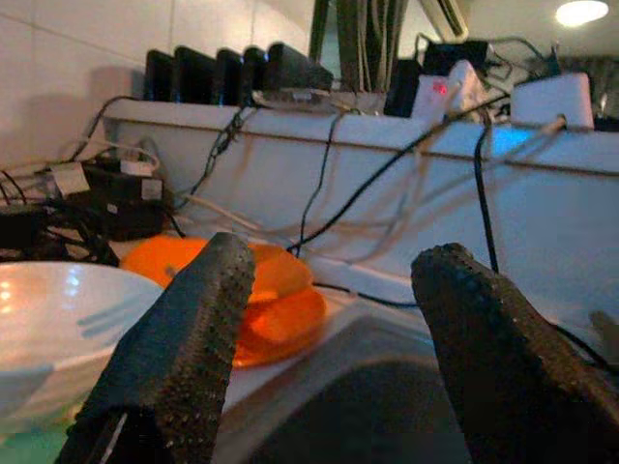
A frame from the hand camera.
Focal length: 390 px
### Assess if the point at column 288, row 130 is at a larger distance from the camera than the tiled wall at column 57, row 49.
no

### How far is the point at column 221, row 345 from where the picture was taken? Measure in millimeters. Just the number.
72

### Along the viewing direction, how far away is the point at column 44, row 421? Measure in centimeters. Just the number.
20.8

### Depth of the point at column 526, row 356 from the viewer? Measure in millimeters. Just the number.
61

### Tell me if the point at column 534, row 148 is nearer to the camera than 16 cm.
no

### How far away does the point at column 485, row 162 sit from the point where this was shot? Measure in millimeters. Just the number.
406

